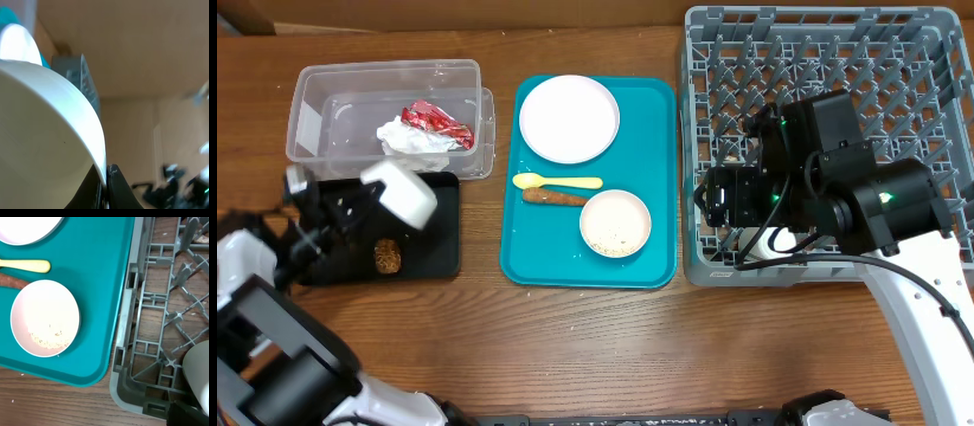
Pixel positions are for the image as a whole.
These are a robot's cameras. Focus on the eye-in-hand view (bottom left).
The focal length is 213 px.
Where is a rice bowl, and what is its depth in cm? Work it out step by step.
Pixel: (44, 318)
Opposite edges: (45, 279), (45, 357)
Apparent size = 357 − 279 = 78 px
Real size ≈ 12.0 cm
Distance = focal length × real size / apparent size = 213 × 12.0 / 78 = 32.8 cm
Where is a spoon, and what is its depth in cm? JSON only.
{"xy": [12, 263], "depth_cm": 38.8}
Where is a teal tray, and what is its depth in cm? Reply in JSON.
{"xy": [100, 295], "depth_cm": 34.7}
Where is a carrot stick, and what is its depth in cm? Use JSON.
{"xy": [4, 279], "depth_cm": 38.2}
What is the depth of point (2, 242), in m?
0.412
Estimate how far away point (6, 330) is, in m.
0.411
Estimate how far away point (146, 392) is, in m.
0.301
